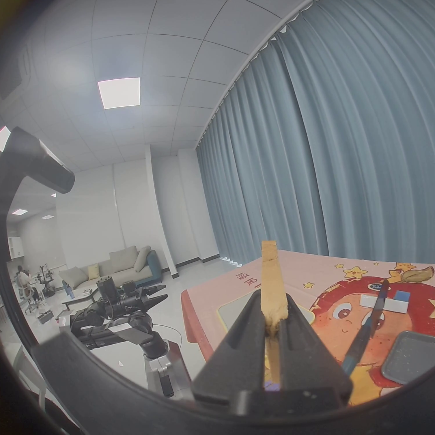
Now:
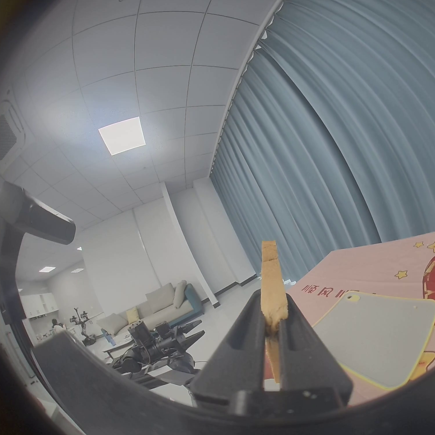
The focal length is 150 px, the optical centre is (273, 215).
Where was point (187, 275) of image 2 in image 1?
[152, 241]
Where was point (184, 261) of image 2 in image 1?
[152, 227]
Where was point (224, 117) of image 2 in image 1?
[223, 96]
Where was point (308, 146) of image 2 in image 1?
[288, 149]
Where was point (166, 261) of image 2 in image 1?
[135, 224]
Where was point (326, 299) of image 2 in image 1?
[247, 287]
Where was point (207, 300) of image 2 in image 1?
[167, 270]
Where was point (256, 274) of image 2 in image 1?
[219, 254]
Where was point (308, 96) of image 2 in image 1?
[301, 103]
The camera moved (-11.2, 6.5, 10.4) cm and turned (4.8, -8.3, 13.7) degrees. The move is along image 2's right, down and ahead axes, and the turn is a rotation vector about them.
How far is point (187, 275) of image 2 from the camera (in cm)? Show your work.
Same point in image 1: (152, 241)
Lens distortion: too large to triangulate
Depth ≈ 302.6 cm
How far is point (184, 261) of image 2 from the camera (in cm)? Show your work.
Same point in image 1: (152, 227)
Lens distortion: too large to triangulate
Depth ≈ 308.4 cm
